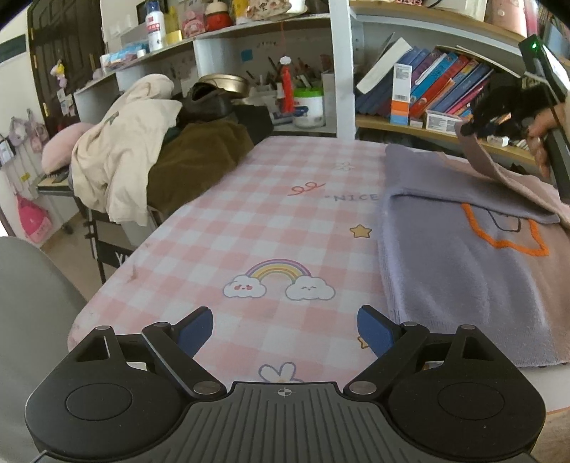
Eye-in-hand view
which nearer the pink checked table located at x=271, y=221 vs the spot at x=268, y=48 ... pink checked table located at x=271, y=221
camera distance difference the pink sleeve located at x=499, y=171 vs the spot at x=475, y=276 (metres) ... 0.093
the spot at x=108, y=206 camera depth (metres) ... 0.431
